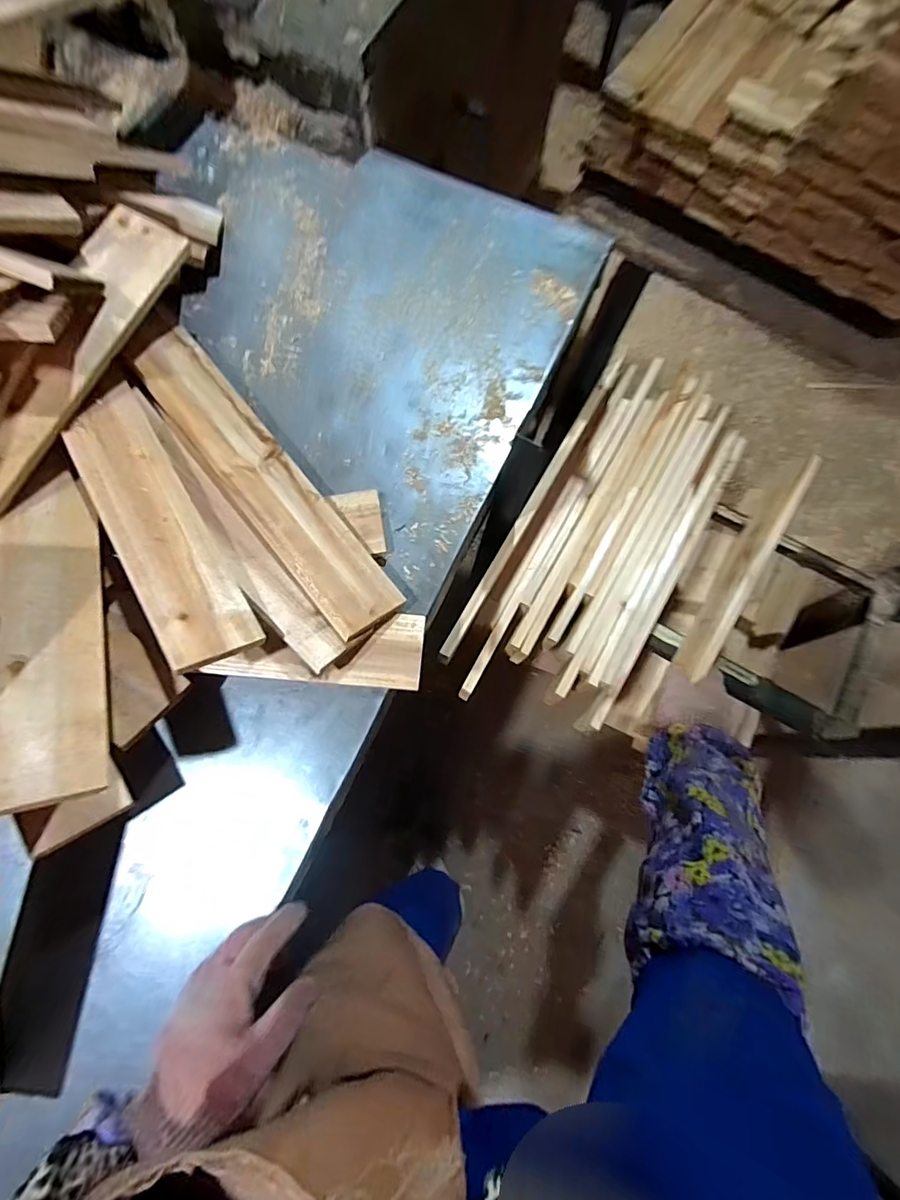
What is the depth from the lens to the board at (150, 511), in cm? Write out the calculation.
Edges: (101, 397), (226, 658)
Physical span across the view ~ 28.2 cm
Span in the image = sqrt((226 - 101)**2 + (658 - 397)**2) = 289 px
Focal length ~ 510 px
Distance from the camera = focal length * physical span / span in the image = 510 * 28.2 / 289 = 49.8 cm
